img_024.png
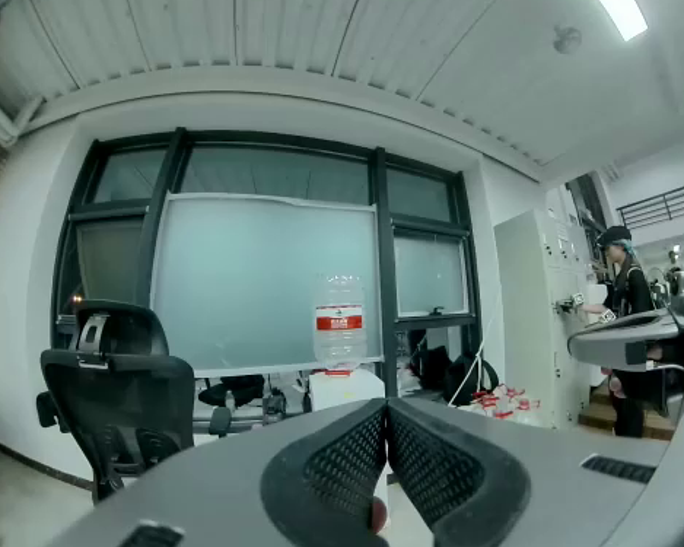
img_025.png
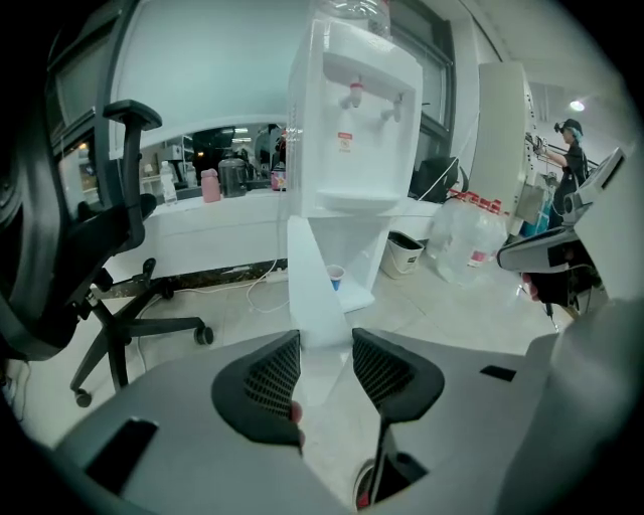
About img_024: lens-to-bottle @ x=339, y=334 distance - 0.87 metres
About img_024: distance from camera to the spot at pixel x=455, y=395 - 1.30 metres
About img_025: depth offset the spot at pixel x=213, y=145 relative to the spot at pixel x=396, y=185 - 0.27 metres
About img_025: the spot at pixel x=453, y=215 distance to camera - 0.75 metres
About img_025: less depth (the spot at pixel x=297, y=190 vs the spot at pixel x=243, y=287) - The spot at pixel x=297, y=190
